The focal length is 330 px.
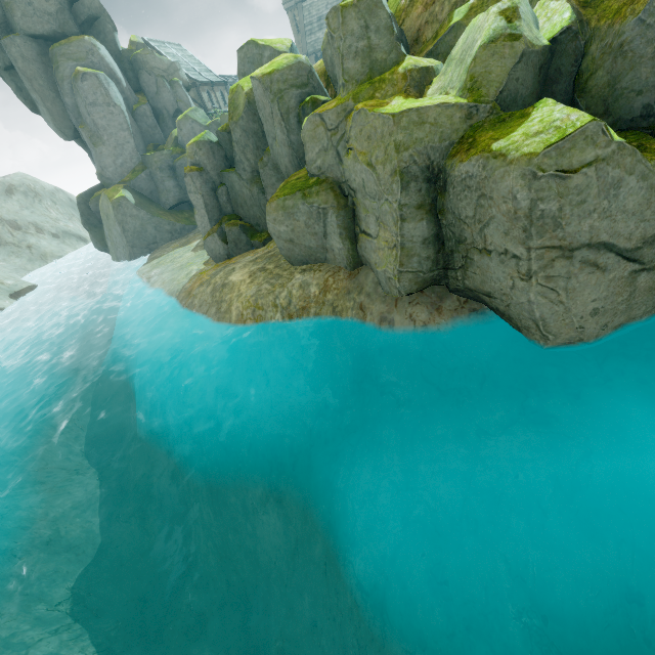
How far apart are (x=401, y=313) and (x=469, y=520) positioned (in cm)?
511

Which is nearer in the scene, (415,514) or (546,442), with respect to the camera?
(546,442)

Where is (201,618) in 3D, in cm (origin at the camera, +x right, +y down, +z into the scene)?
(-472, 1088, 1224)

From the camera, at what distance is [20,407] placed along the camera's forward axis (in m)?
19.2

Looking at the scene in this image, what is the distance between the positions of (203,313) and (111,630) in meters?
12.4

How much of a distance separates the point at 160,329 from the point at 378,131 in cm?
1390

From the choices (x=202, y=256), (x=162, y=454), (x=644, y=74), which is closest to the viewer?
(x=644, y=74)

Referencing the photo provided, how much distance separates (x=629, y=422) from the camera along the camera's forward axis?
6.19m

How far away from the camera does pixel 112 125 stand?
94.0ft

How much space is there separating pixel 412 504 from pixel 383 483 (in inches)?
33.0

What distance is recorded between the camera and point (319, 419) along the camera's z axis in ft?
34.9

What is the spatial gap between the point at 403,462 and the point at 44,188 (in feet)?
246

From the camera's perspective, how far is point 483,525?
6.54 m

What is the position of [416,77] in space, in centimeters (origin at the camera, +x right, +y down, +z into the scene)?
(222, -628, 822)

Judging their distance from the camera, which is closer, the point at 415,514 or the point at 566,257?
the point at 566,257

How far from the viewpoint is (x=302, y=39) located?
51.7m

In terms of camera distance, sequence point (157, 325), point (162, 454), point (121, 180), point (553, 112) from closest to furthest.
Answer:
point (553, 112), point (162, 454), point (157, 325), point (121, 180)

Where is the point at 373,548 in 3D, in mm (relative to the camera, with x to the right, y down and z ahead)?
(1027, 4972, 7383)

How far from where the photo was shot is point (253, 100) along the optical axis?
13.8 meters

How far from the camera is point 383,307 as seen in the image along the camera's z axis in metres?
9.59

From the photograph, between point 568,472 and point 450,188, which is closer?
point 568,472

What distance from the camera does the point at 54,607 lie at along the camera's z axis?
11.9m

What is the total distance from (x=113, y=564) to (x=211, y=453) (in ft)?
23.9
